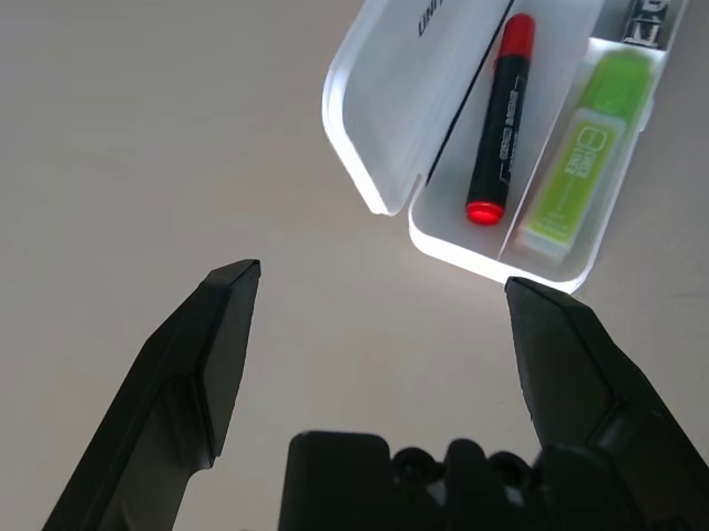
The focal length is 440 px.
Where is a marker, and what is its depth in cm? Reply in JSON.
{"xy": [485, 204], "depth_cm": 20.3}
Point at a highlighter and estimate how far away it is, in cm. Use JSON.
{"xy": [614, 99], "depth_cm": 20.8}
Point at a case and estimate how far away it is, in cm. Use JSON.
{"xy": [410, 76], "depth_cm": 18.3}
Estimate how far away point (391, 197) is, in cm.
19.3
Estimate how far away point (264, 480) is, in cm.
19.8
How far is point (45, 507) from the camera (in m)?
0.216
